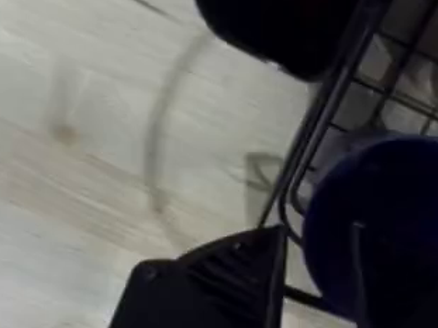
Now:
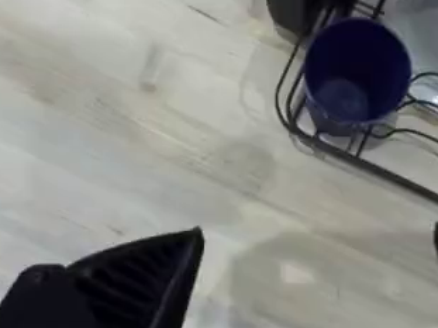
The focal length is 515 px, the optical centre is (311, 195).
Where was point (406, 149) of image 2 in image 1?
out of view
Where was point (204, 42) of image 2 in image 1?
[145, 53]
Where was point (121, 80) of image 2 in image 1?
[17, 121]
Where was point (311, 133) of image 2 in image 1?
hidden
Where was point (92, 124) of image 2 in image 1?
out of view
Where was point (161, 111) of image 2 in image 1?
[86, 168]
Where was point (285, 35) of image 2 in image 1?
hidden
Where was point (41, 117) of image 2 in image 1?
out of view
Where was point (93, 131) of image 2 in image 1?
out of view
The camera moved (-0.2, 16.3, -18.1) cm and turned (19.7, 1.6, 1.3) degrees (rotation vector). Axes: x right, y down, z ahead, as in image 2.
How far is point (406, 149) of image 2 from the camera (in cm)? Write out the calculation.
In image 1: out of view, so can't triangulate
Depth ≈ 48.2 cm
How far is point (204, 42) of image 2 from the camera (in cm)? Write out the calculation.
In image 1: (145, 53)
Lens distortion: small
Without the rotation = (145, 53) rotated by (-19.7, -1.6, -1.3) degrees = (133, 237)
Parallax in y = 237 − 42 = 195 px
Pixels from centre = 237 − 195 = 42 px
Depth = (focal length × move down − pixels from centre × move ahead) / parallax = (515 × 16.3 − 42 × (-18.1)) / 195 = (8394.5 − (-760.2)) / 195 = 9154.7 / 195 = 46.9 cm
